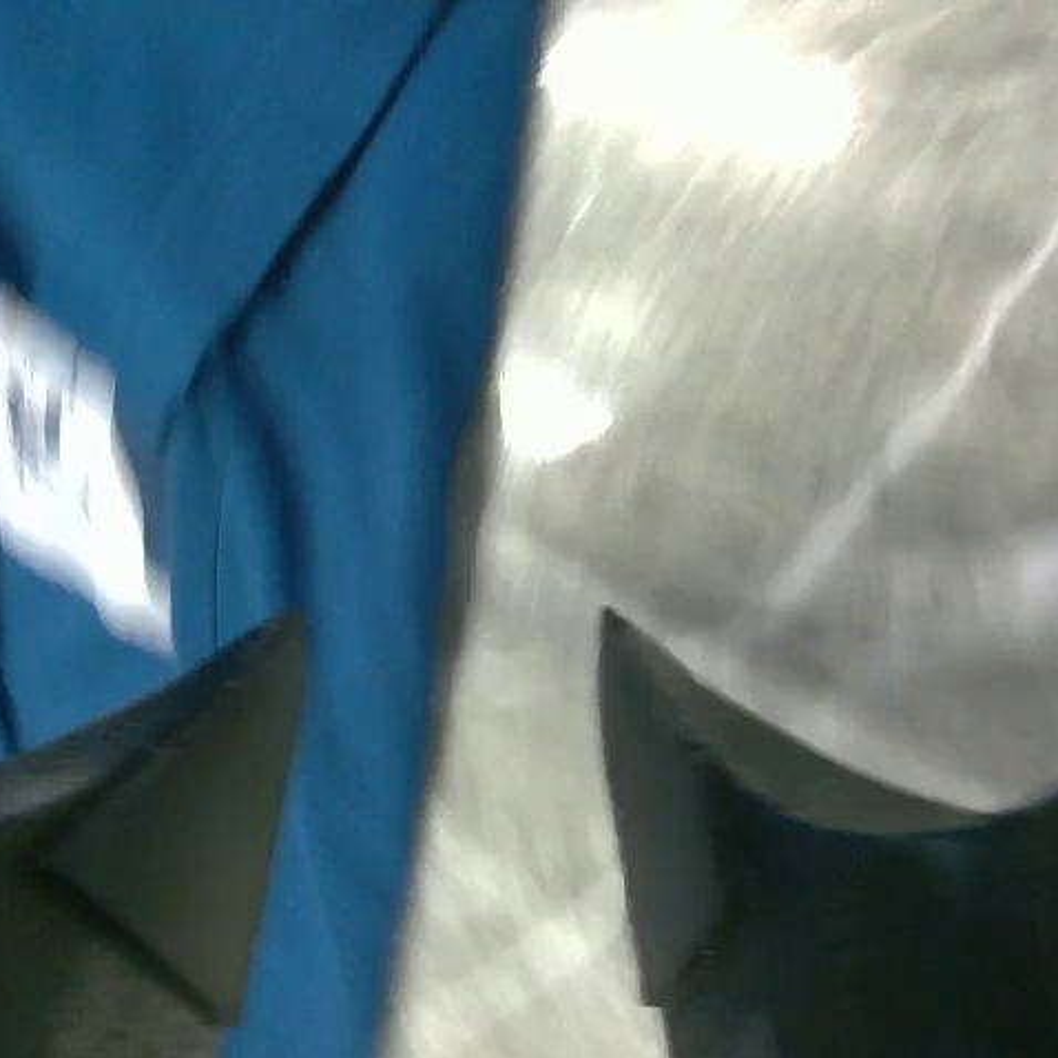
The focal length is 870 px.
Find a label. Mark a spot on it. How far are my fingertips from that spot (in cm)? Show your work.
Where the fingertips would meet: at (446, 635), depth ~ 14.9 cm
Label: at (65, 465), depth ~ 24.0 cm
Ahead = object depth - fingertip depth = 24.0 - 14.9 = 9.1 cm
Right of the fingertips ~ -10.9 cm
Down from the fingertips ~ -3.5 cm
Straight-line distance = sqrt(ahead**2 + right**2 + down**2) = sqrt(9.1**2 + (-10.9)**2 + (-3.5)**2) = 14.6 cm
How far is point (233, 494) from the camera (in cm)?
20.2
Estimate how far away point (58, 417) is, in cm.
23.4
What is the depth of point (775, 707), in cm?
14.8
